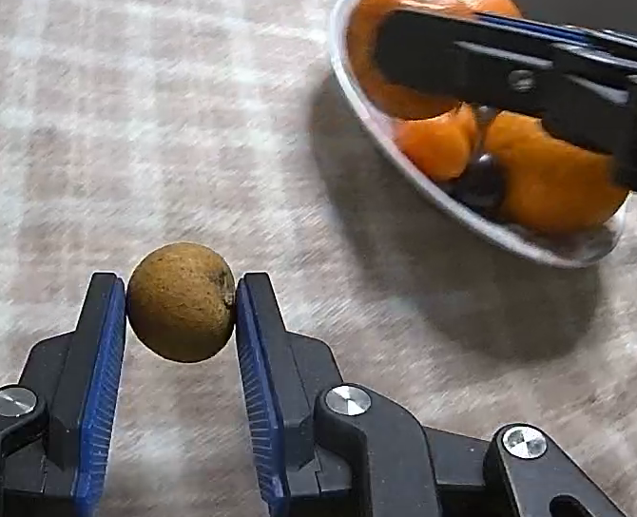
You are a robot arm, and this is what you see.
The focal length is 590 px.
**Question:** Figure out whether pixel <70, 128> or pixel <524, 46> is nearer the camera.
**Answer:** Pixel <524, 46>, it seems.

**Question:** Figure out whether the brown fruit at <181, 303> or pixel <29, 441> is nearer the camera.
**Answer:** Pixel <29, 441>, it seems.

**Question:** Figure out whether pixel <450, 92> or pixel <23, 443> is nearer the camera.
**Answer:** Pixel <23, 443>, it seems.

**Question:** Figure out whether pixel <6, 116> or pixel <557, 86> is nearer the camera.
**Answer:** Pixel <557, 86>, it seems.

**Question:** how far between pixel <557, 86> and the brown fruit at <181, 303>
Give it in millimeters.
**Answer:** I get 87 millimetres.

